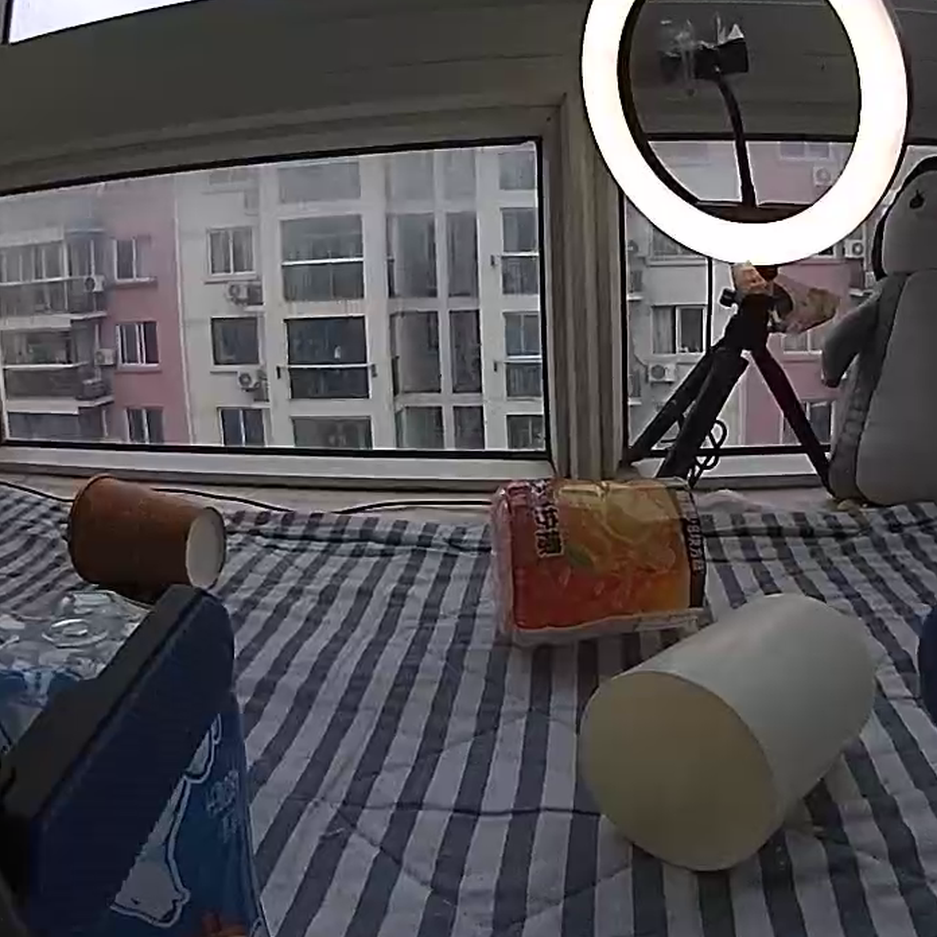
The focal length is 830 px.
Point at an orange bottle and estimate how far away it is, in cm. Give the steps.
Position in the image: (601, 560)
Edges: (491, 565), (702, 552)
Size in pixels = sqrt((702 - 491)^2 + (565 - 552)^2) = 211 px
Real size ≈ 10.1 cm
Depth = focal length * real size / size in pixels = 830 * 10.1 / 211 = 39.7 cm
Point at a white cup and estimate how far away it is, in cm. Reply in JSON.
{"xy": [729, 731], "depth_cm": 22.0}
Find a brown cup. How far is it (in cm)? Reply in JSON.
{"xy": [144, 535], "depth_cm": 43.4}
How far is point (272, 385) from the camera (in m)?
0.777
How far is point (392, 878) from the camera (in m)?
0.227
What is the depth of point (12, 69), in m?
0.683
